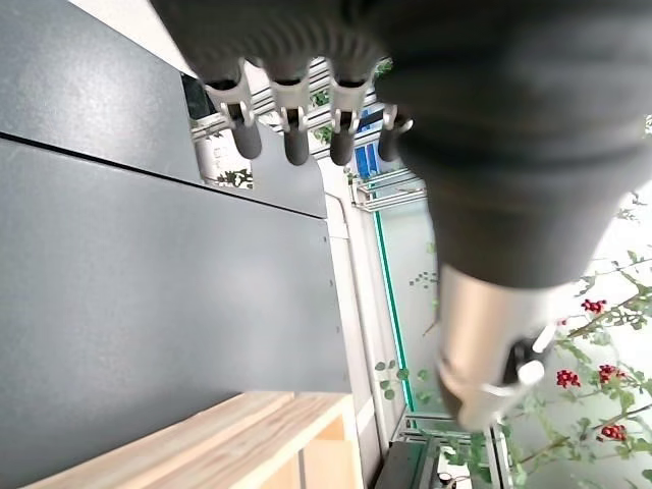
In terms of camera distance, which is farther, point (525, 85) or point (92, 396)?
point (92, 396)

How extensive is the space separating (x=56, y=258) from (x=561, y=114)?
326mm

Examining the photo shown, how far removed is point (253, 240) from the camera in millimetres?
494

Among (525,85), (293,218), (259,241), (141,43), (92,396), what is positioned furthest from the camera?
(293,218)

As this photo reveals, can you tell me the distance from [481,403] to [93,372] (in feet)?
0.99

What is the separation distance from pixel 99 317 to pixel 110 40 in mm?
276

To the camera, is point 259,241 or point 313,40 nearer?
point 313,40

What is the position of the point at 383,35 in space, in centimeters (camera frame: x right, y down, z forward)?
(0.9, -3.9, 5.5)

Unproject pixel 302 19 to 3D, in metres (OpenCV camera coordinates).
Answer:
(-0.006, -0.048, 0.064)

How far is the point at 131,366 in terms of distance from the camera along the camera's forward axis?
0.950ft

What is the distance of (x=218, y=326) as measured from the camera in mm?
397

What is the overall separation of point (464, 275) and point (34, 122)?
13.49 inches

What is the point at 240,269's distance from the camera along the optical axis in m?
0.46

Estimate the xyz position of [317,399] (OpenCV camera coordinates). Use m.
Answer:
(-0.017, 0.147, 0.341)

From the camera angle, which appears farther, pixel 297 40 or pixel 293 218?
pixel 293 218

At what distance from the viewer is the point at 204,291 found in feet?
1.26

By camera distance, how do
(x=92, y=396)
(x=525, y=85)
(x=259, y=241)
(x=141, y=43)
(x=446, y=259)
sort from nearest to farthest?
(x=525, y=85)
(x=446, y=259)
(x=92, y=396)
(x=141, y=43)
(x=259, y=241)

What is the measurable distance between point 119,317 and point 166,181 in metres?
0.16

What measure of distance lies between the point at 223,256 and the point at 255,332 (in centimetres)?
12.0

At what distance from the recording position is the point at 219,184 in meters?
0.44

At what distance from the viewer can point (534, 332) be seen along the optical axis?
0.210 feet

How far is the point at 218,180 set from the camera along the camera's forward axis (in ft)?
1.45

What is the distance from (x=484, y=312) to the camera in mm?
65
